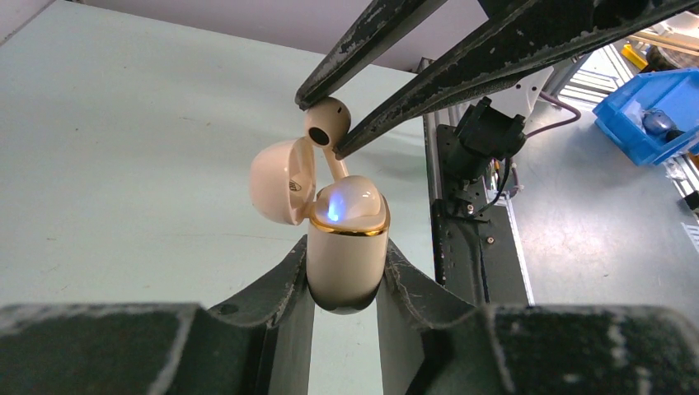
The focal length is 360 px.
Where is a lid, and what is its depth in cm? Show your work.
Location: (283, 169)
Endpoints: (282, 142), (282, 222)
Apparent size = 222 - 142 = 80 px
Real size ≈ 2.1 cm
Depth = focal length * real size / apparent size = 360 * 2.1 / 80 = 9.4 cm
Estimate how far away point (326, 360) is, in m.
0.388
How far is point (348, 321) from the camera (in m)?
0.418
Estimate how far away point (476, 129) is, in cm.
47.2
